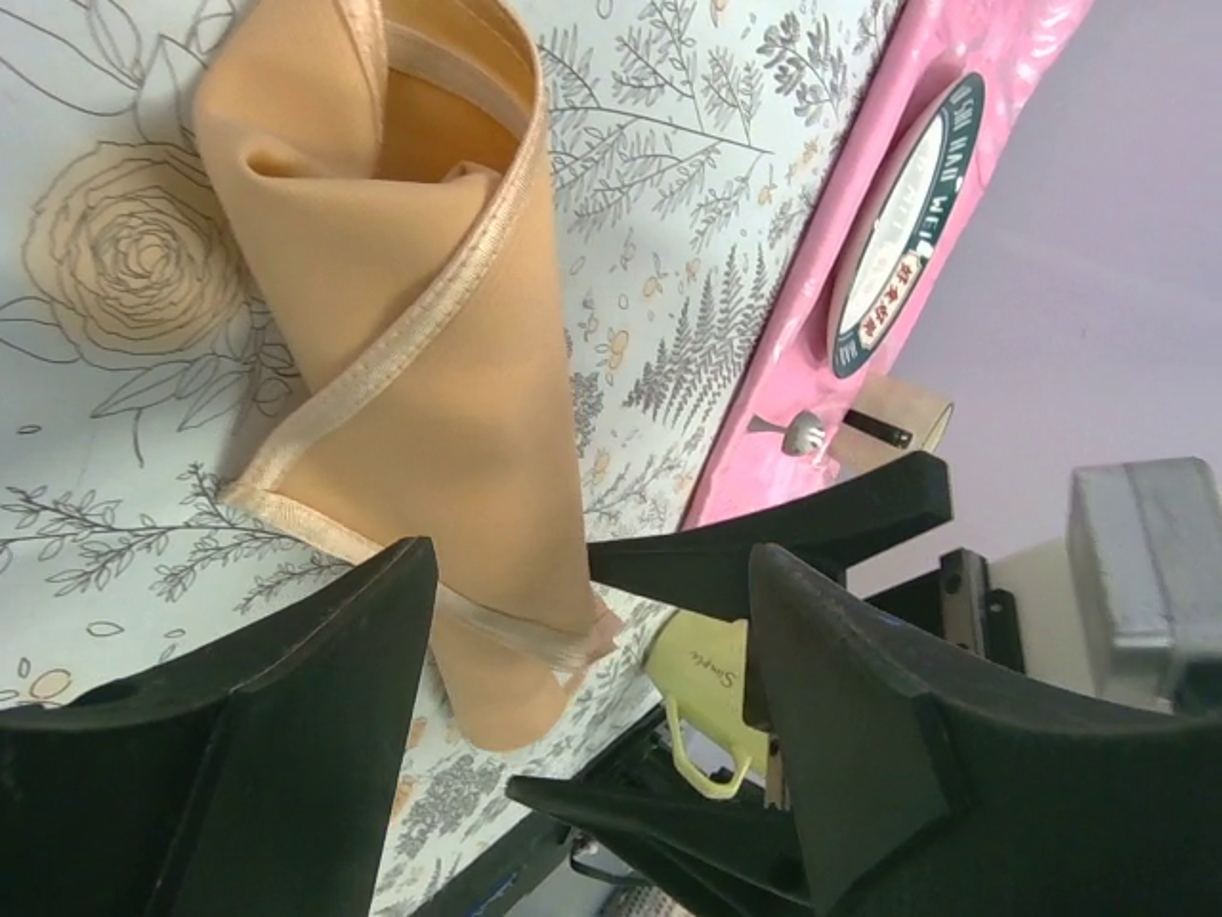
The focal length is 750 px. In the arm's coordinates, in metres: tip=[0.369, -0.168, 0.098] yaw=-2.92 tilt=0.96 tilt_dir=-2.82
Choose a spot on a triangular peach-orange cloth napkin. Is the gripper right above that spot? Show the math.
Triangular peach-orange cloth napkin: at (371, 134)
Where the gripper would land: (420, 460)
Error right in the picture ≈ 0.016 m (measured parallel to the ground, though from here the point appears left of the landing spot)
Error up in the picture ≈ 0.064 m
Picture right, in the arm's axes = (cos(yaw), sin(yaw)) = (cos(-2.92), sin(-2.92)) = (-0.976, -0.220)
Picture up, in the arm's axes = (-sin(yaw), cos(yaw)) = (0.220, -0.976)
Move = error right * picture right + error up * picture up = 0.016 * (-0.976, -0.220) + 0.064 * (0.220, -0.976) = (-0.002, -0.066) m
Goal = tip + move = (0.369, -0.168) + (-0.002, -0.066) = (0.367, -0.234) m
Length of the move = sqrt((-0.002)^2 + (-0.066)^2) = 0.066 m
Lined up (within 0.02 m)? 0.066 >= 0.02, so no
